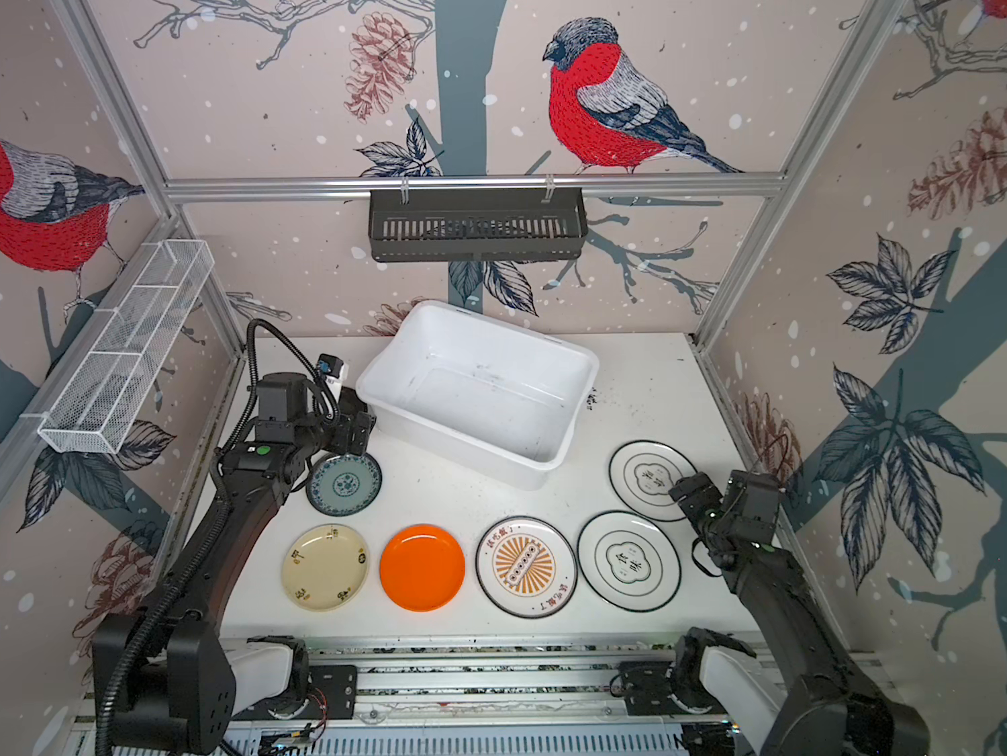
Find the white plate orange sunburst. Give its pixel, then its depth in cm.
(525, 564), 87.0 cm
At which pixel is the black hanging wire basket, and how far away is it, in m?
(456, 225), 1.071 m
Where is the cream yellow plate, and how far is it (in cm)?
(326, 563), 87.6 cm
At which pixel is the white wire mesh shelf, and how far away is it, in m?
(141, 311), 0.854 m
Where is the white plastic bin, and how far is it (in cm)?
(497, 396), 112.8 cm
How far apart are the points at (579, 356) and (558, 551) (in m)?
0.39
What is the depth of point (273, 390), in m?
0.62
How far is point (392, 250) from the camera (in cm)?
92.9
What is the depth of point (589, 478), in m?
0.98
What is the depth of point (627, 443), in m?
1.02
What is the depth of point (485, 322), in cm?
108.1
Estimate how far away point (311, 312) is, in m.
1.21
